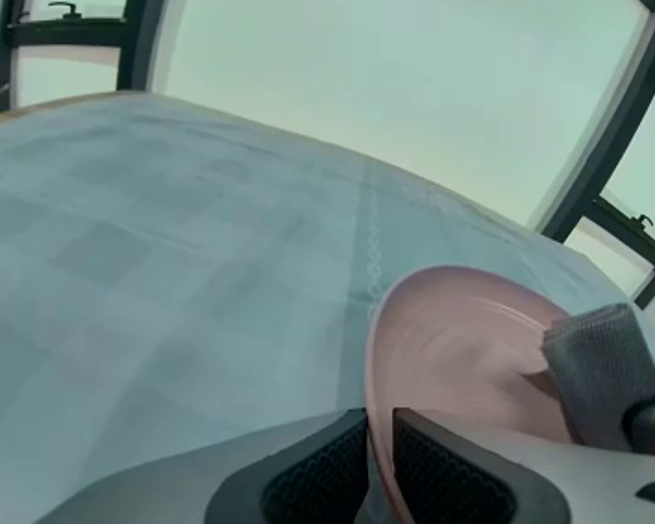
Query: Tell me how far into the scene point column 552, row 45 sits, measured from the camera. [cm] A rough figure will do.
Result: Close to 58 cm.
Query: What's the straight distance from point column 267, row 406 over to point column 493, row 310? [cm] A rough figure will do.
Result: Estimated: 18 cm.
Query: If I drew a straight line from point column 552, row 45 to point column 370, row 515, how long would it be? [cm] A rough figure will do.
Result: approx 118 cm
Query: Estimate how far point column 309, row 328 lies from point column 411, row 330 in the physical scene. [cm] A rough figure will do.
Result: roughly 6 cm
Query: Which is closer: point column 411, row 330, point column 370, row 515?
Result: It looks like point column 370, row 515 is nearer.
